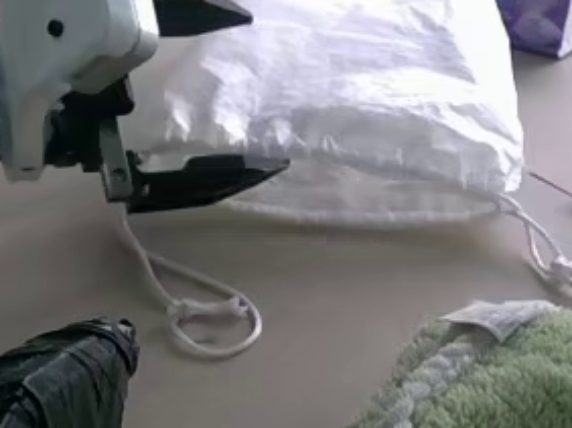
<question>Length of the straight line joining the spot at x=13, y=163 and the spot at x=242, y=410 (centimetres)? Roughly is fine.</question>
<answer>about 12 centimetres</answer>
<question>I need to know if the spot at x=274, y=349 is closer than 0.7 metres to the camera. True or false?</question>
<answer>true</answer>
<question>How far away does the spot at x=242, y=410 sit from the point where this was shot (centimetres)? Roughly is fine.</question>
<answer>about 27 centimetres</answer>
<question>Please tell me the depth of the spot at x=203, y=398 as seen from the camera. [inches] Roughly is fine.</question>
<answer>about 11 inches</answer>
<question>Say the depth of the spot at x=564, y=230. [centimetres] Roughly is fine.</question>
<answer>about 38 centimetres</answer>
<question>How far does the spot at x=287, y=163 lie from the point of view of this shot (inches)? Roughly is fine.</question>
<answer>about 14 inches</answer>
